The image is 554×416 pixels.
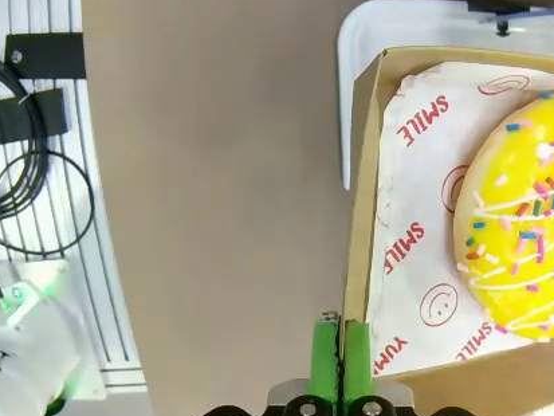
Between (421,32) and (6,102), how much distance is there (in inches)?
20.01

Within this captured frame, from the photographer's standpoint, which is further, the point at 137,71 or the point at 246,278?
the point at 246,278

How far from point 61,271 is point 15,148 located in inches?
7.22

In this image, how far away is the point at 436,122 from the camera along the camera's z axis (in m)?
0.172

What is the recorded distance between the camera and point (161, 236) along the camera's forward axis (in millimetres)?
490

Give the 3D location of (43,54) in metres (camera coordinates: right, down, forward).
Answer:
(-0.298, -0.194, 0.549)

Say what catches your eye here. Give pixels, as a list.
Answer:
- cardboard box [362,185]

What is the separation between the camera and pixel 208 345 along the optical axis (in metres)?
0.529

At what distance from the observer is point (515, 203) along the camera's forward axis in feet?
0.507

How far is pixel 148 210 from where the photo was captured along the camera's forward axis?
0.481m

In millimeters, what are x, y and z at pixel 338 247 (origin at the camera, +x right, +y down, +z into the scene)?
(64, 41, 505)

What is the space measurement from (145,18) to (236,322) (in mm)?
329

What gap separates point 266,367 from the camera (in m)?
0.542

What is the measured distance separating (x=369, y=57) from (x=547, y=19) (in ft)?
0.660

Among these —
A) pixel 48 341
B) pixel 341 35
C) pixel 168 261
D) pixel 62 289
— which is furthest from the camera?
pixel 62 289

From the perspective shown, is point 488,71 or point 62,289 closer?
point 488,71

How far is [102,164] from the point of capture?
46.5cm

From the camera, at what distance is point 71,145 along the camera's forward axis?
599mm
